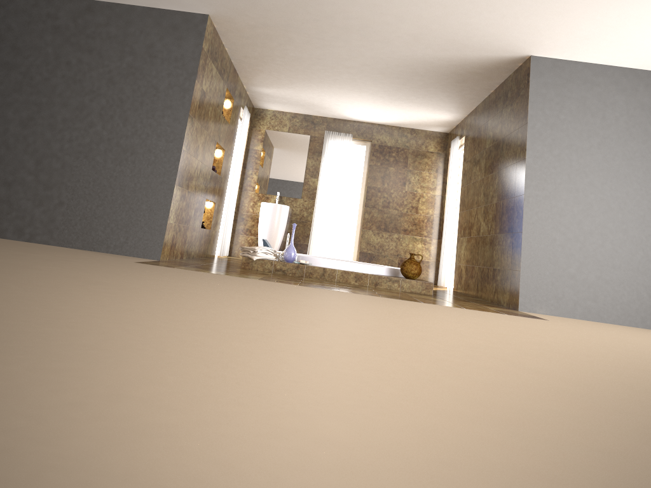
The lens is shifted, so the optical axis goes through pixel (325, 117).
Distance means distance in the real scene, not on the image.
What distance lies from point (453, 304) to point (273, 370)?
3758 millimetres

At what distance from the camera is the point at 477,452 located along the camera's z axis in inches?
37.1

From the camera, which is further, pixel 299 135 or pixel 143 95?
pixel 299 135

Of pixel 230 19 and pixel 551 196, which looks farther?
pixel 230 19

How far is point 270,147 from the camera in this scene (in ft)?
30.4

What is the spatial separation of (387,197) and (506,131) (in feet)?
10.9

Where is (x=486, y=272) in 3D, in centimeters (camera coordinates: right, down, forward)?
(180, 174, 615)

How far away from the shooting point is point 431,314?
135 inches

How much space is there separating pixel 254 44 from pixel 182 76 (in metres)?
1.13

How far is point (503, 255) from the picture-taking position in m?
5.64

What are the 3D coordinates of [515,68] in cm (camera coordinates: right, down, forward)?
(209, -54, 602)

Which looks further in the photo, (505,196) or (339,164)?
(339,164)

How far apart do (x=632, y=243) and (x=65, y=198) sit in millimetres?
5395

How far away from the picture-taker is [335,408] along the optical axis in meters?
1.09

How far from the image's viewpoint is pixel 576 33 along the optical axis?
498 centimetres

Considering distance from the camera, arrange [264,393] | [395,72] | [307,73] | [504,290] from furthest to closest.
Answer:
1. [307,73]
2. [395,72]
3. [504,290]
4. [264,393]

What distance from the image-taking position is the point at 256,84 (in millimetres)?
8000

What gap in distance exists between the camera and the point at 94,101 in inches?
216

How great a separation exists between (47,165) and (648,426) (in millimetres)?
5325

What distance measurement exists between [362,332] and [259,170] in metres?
7.04

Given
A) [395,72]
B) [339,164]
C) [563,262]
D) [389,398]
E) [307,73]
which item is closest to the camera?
[389,398]

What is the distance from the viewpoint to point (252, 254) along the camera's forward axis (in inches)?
226

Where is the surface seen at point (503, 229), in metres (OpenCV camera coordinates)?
(1.87, 1.17, 5.75)
